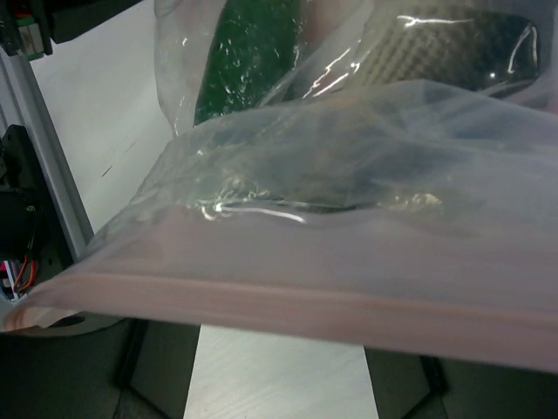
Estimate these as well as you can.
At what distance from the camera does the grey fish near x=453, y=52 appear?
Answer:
About 14.1 centimeters.
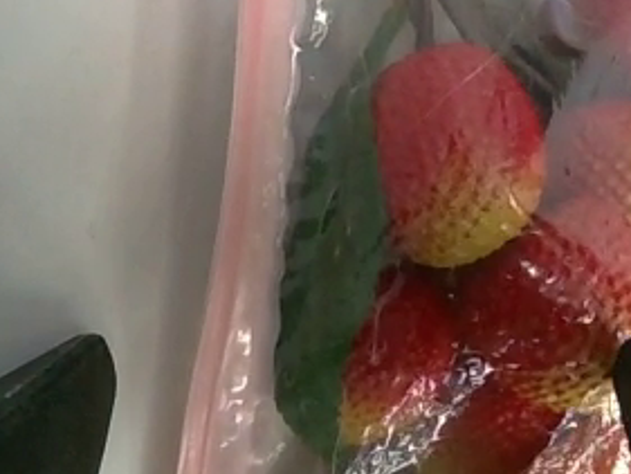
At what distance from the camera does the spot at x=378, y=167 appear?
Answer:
About 15.1 centimeters.
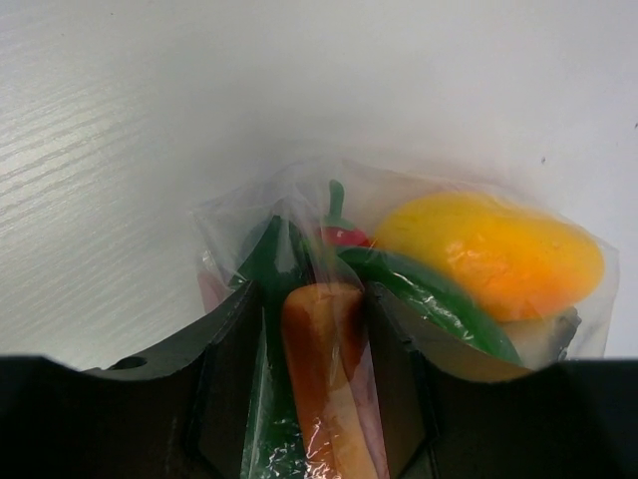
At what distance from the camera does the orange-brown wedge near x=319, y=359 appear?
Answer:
About 12.6 centimeters.
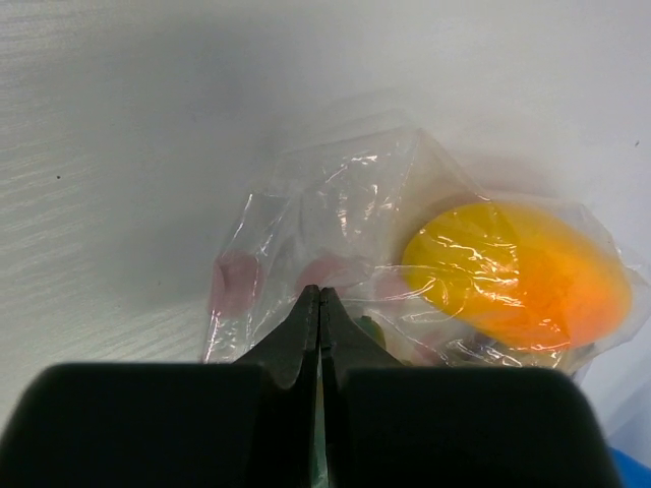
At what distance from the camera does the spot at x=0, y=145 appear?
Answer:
About 9.8 centimeters.
